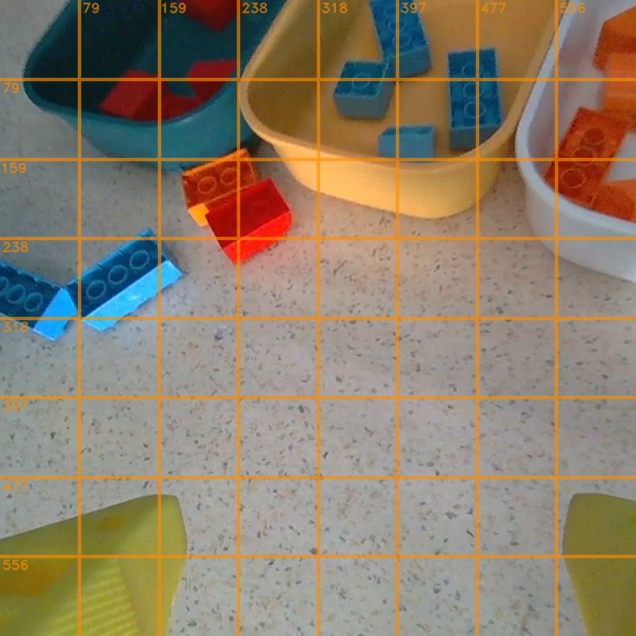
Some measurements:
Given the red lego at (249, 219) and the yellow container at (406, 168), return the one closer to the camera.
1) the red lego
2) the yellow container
2
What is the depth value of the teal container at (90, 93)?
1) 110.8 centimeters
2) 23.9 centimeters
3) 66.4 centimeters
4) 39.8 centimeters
4
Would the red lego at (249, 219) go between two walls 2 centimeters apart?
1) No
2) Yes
1
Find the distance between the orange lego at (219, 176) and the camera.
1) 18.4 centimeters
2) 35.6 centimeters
2
